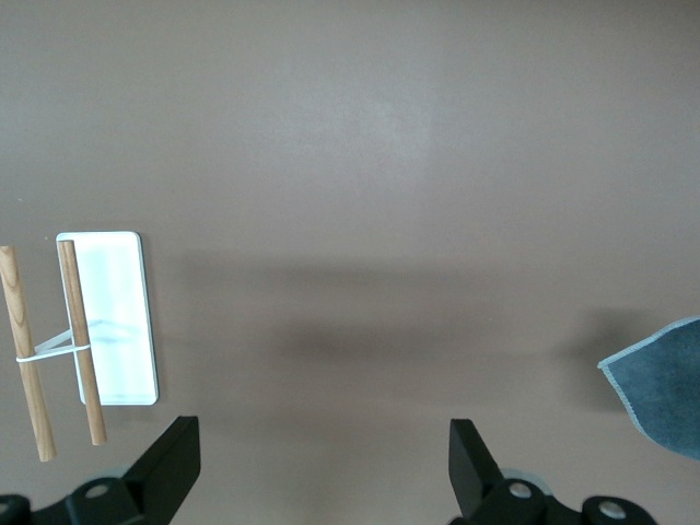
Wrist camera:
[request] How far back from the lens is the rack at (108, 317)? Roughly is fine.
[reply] 559 mm
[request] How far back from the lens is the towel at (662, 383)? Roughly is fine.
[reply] 504 mm
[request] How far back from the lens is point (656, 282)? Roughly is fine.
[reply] 539 mm
